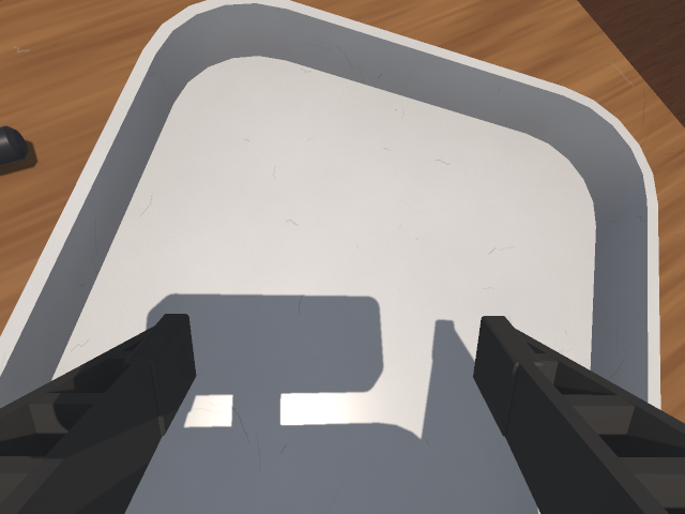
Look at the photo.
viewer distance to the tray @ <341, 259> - 0.15 m
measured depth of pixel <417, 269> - 0.15 m
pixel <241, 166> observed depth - 0.15 m
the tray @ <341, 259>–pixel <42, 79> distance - 0.13 m
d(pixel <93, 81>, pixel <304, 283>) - 0.11 m
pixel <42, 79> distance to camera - 0.15 m
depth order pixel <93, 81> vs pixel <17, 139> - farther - pixel <93, 81>
